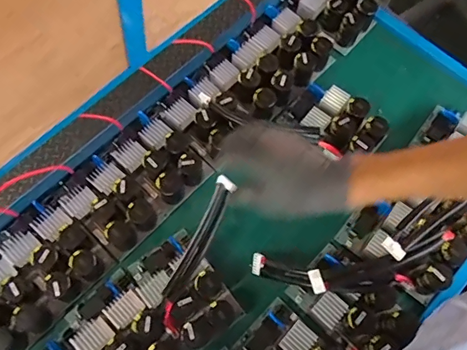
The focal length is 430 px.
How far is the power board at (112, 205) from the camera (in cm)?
64.0
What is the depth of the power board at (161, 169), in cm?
65.4
